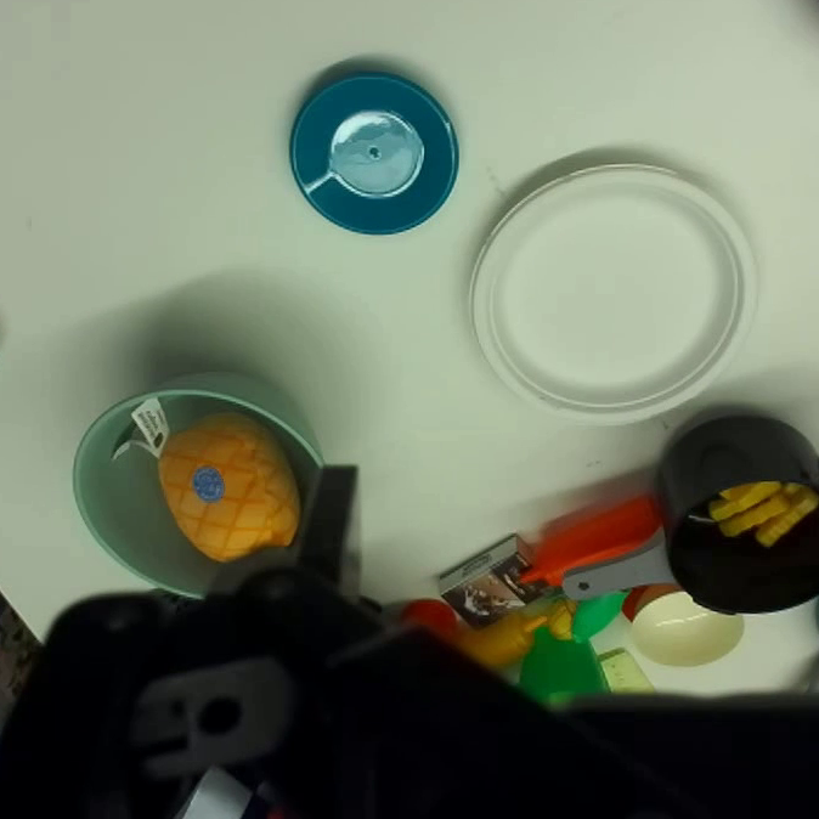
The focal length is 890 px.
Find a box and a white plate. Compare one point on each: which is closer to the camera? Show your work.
Box: pixel (483, 589), depth ≈ 67.7 cm
White plate: pixel (611, 294), depth ≈ 56.4 cm
Comparison: 56.4 < 67.7
Answer: white plate
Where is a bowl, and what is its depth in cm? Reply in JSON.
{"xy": [120, 501], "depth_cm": 59.1}
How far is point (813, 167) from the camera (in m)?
0.519
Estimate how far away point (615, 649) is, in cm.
71.6
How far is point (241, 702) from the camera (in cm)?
11.5
